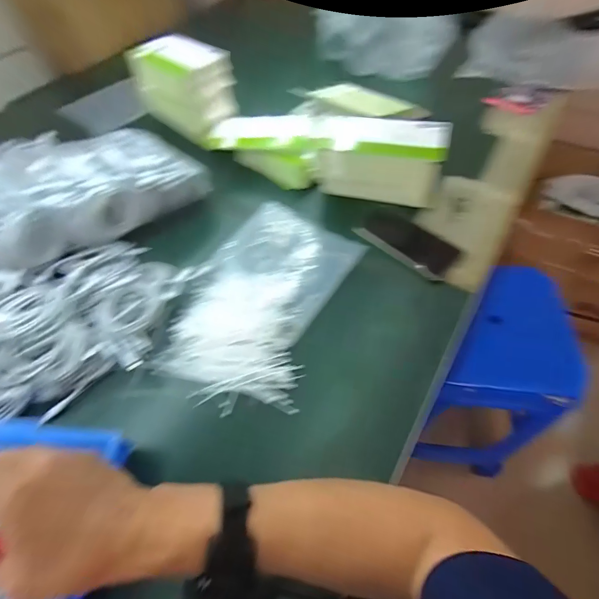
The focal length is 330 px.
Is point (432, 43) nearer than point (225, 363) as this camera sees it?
No

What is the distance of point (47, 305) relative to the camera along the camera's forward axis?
413 millimetres

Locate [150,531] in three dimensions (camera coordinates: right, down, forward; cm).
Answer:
(-10.6, 16.6, 23.9)

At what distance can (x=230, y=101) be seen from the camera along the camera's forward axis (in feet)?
2.090

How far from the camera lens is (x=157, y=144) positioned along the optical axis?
0.561 m

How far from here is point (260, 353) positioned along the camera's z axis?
43.7cm

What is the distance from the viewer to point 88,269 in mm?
473

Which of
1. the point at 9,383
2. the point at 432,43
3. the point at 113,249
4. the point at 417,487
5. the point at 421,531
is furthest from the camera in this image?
the point at 417,487

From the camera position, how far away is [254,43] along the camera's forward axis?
860mm

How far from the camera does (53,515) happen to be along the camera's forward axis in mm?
222

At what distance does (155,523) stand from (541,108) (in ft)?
3.038

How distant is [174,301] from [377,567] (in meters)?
0.376

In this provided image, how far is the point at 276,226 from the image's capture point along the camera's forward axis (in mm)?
551

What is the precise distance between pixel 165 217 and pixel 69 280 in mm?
174

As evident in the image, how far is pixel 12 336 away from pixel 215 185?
36.4 centimetres

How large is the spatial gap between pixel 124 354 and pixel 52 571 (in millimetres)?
228

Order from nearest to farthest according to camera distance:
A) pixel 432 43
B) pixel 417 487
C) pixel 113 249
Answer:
pixel 113 249, pixel 432 43, pixel 417 487

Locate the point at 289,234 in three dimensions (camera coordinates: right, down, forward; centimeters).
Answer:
(-1.6, -10.6, 54.5)

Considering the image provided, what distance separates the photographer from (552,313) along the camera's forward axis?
642mm

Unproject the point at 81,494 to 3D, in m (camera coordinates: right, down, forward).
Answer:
(-0.157, 0.141, 0.240)

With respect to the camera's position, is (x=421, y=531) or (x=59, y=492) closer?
(x=59, y=492)

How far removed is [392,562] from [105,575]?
0.665 ft

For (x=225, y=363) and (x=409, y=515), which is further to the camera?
(x=225, y=363)
